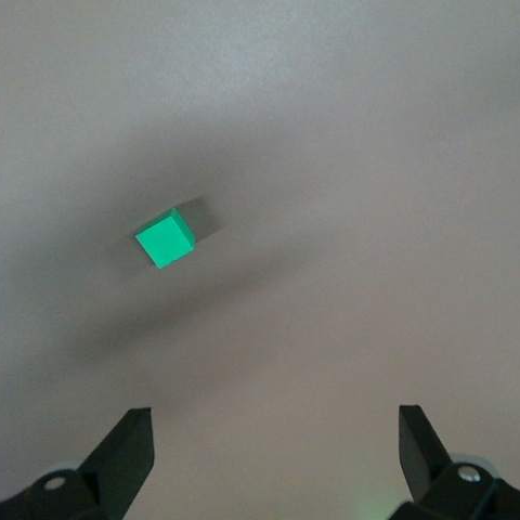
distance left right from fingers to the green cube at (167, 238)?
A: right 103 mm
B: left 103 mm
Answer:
B
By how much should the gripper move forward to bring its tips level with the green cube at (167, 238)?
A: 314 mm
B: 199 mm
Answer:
B
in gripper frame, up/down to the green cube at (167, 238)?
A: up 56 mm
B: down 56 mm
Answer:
A
